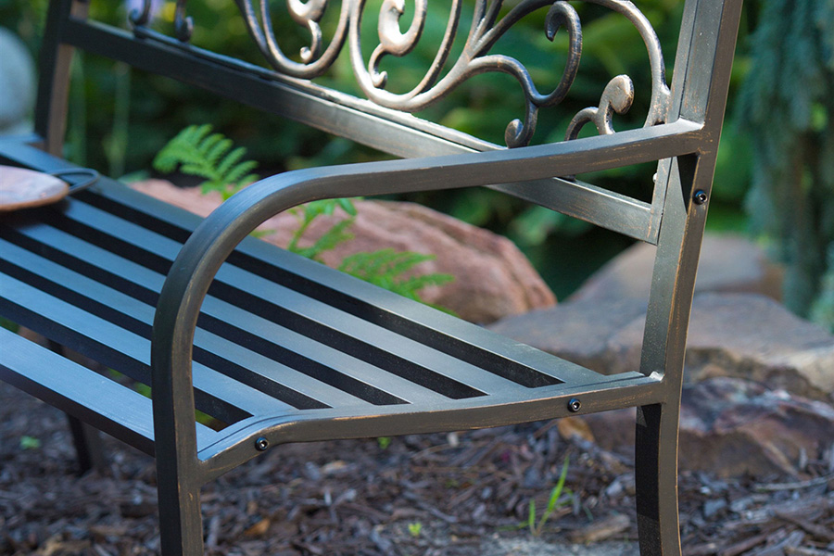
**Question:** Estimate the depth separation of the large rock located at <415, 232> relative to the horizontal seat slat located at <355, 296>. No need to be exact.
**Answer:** 0.8 meters

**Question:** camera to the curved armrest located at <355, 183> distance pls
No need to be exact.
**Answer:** 1.1 meters

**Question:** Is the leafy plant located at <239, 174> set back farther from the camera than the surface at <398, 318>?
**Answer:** yes

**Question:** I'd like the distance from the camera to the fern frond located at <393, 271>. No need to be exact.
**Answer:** 1.7 meters

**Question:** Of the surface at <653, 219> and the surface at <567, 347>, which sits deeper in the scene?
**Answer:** the surface at <567, 347>

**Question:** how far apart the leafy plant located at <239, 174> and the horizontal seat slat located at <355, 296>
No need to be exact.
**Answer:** 0.5 meters

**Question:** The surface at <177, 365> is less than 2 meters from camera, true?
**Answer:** yes

